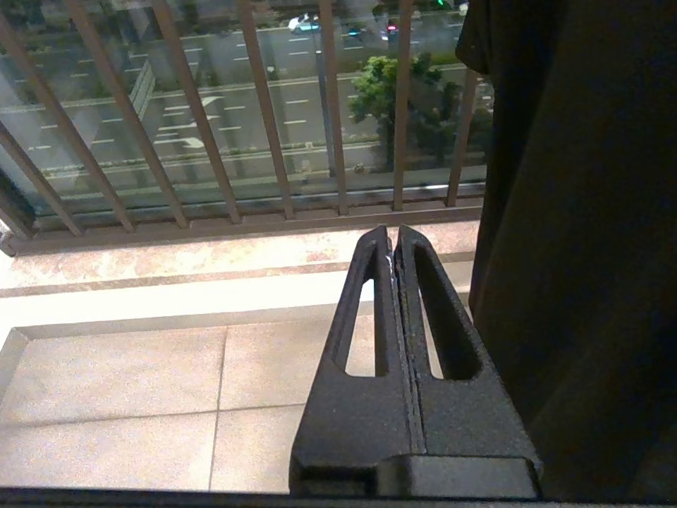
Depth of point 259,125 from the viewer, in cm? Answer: The camera is 90.9 centimeters from point 259,125.
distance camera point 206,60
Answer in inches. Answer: About 31.3 inches from the camera.
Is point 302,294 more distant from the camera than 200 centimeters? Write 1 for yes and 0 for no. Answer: 0
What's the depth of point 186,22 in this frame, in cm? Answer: 74.4 centimeters from the camera.
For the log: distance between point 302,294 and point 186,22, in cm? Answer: Estimated: 66.5 centimeters.
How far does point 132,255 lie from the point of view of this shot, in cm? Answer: It's roughly 109.1 centimeters from the lens.
